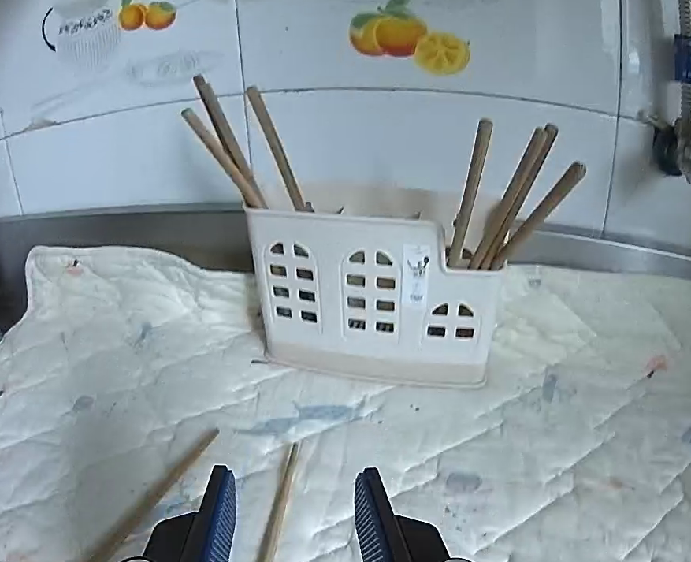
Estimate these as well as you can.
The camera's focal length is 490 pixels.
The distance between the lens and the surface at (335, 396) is 37.3 centimetres.
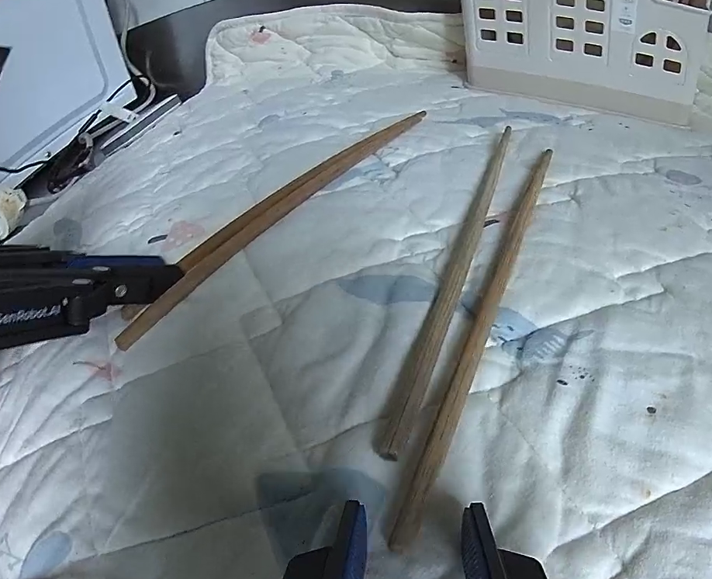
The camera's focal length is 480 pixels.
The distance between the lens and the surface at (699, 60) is 26.0 centimetres.
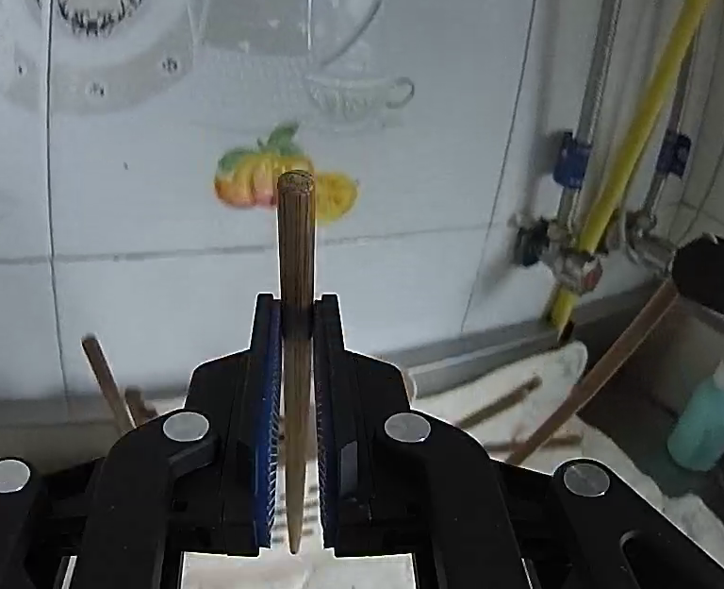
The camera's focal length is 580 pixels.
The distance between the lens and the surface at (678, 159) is 48.4 centimetres.
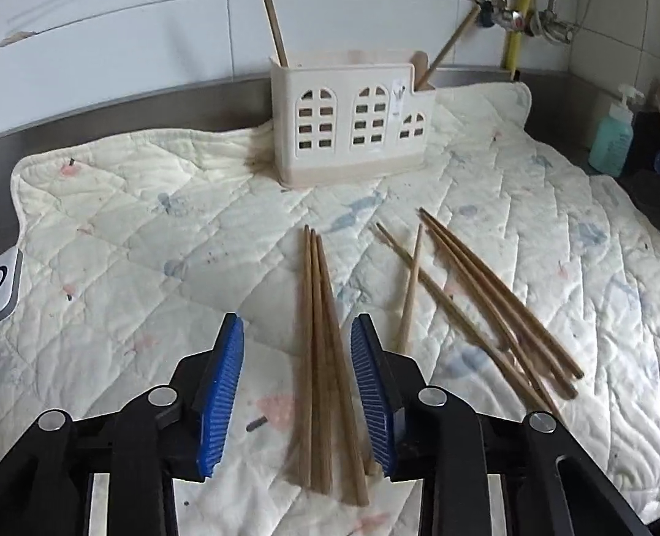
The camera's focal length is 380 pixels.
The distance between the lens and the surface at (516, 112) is 55.2 centimetres.
